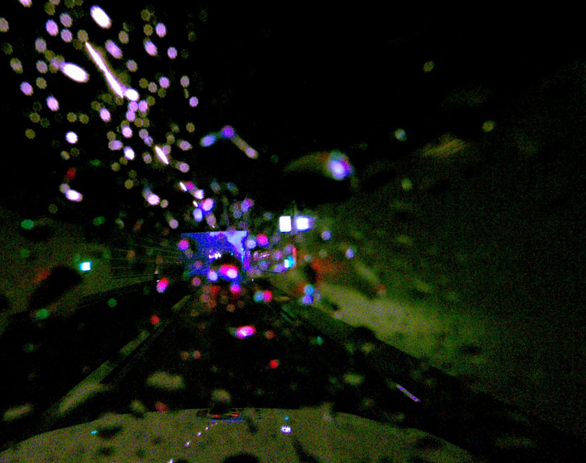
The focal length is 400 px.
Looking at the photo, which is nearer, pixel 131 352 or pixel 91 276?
pixel 131 352

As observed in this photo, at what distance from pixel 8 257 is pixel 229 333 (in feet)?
23.6

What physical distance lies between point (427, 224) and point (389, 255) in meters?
1.32

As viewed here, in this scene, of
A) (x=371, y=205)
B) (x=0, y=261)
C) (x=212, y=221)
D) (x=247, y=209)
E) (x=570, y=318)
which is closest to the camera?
(x=570, y=318)

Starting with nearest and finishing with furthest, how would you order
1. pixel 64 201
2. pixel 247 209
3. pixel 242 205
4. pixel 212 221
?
pixel 64 201 < pixel 242 205 < pixel 247 209 < pixel 212 221

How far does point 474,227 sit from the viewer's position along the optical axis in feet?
16.0

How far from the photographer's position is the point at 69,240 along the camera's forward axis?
14.4 m

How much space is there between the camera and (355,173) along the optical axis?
859 cm

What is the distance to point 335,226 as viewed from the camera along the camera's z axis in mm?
10020

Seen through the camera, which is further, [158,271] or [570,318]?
[158,271]

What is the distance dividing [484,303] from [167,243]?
114 ft

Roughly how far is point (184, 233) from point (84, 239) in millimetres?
34236

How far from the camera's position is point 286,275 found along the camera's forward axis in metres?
17.9

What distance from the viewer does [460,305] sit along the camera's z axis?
5129mm

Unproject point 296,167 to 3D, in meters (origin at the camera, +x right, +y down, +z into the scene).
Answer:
(0.06, -2.29, 14.96)

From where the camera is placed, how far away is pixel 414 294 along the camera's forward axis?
6275 millimetres

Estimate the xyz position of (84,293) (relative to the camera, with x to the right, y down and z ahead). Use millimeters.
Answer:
(-8850, 2588, 15751)

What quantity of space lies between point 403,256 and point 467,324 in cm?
176

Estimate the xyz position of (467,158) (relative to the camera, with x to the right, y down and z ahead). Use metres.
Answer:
(1.93, -0.80, 5.00)

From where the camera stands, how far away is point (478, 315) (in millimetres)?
4792

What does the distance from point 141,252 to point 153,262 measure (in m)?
3.87

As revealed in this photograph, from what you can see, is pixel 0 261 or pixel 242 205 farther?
pixel 242 205

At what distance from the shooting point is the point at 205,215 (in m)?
31.8
